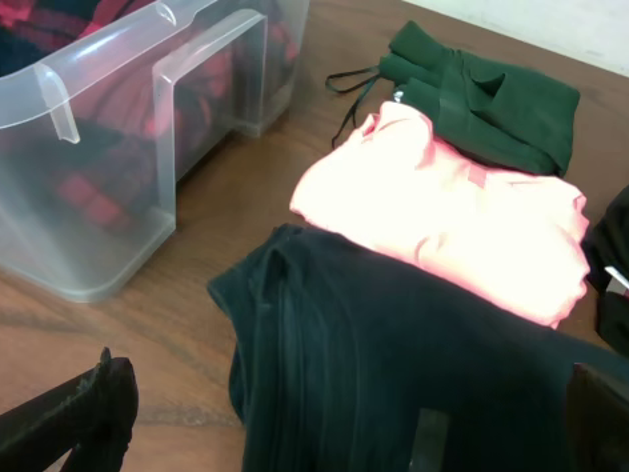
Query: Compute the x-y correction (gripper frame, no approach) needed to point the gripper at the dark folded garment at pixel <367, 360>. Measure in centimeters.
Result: You'd move 0.7 cm right and 4.7 cm down.
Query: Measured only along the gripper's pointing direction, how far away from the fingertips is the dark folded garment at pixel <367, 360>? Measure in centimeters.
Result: I'd say 6.8 cm.
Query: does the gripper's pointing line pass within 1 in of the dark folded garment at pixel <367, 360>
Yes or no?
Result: No.
